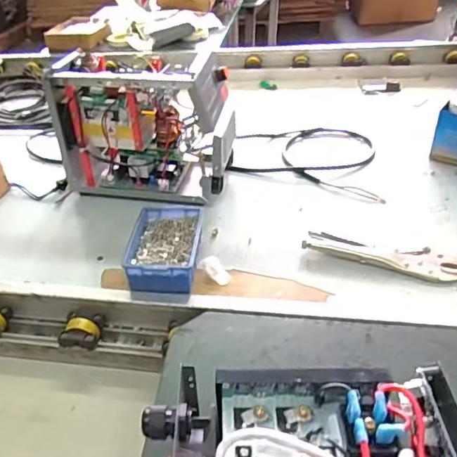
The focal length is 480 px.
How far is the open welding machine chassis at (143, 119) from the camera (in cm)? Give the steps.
Opposite edges: (53, 126), (235, 126)
True size ~ 31.7 cm
Apparent size = 235 - 53 = 182 px
Depth = focal length * true size / apparent size = 480 * 31.7 / 182 = 83.6 cm
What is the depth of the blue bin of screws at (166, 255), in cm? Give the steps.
Opposite edges: (162, 207), (163, 293)
True size ~ 12.8 cm
Apparent size = sqrt((163 - 162)**2 + (293 - 207)**2) = 86 px
Depth = focal length * true size / apparent size = 480 * 12.8 / 86 = 71.4 cm
